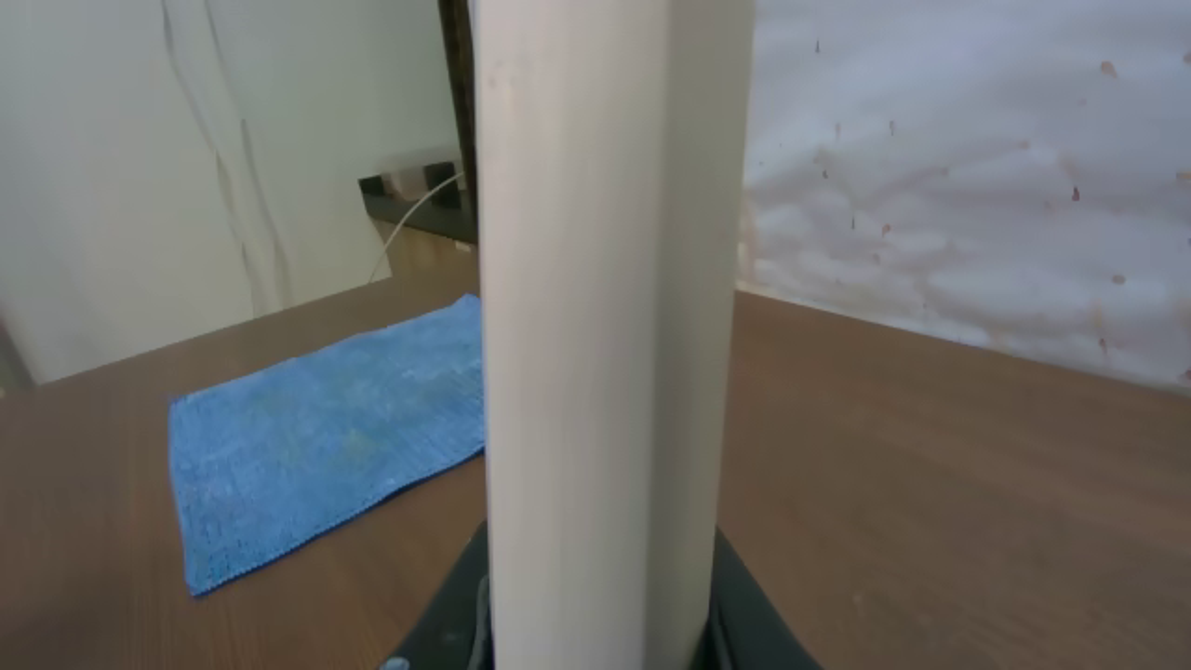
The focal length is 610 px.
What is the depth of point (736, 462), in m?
0.360
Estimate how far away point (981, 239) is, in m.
0.425
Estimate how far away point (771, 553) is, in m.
0.292
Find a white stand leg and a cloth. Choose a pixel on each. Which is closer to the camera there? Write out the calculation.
White stand leg: at (609, 75), depth: about 5.3 cm
Cloth: at (307, 438), depth: about 45.7 cm
Depths: 5.3 < 45.7
Answer: white stand leg
